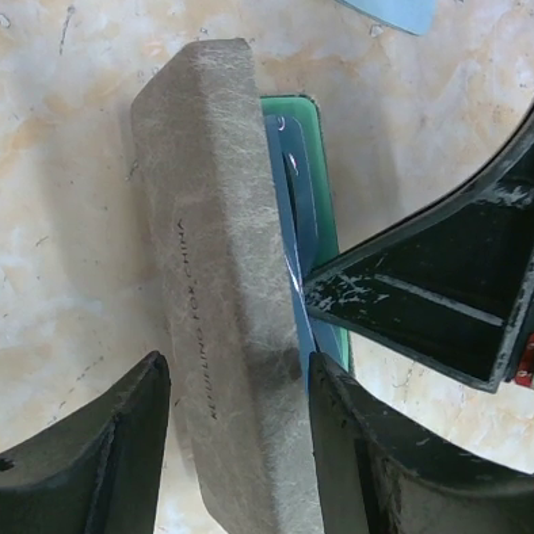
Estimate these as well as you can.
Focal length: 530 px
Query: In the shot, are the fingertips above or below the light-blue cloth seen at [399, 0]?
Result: In the shot, the fingertips are below the light-blue cloth seen at [399, 0].
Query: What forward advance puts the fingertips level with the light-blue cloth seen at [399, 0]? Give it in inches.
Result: Roughly 7.7 inches.
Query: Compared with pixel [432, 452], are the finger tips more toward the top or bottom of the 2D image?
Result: The finger tips are closer to the top edge than pixel [432, 452].
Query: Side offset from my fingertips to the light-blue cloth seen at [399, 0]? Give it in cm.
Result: Around 7.7 centimetres to the right.
